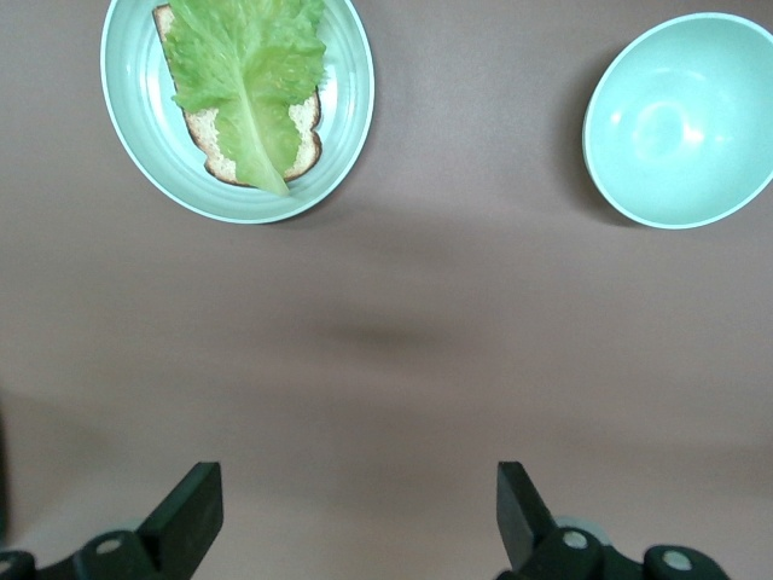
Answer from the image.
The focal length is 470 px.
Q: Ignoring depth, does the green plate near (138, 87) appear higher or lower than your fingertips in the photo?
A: Higher.
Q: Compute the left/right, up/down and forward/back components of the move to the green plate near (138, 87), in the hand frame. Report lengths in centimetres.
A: 18 centimeters to the left, then 20 centimeters up, then 20 centimeters forward.
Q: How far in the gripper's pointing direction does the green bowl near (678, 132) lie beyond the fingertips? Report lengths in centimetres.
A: 20 centimeters.
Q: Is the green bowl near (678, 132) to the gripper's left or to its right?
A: Right.
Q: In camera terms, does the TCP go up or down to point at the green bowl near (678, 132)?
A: Up.
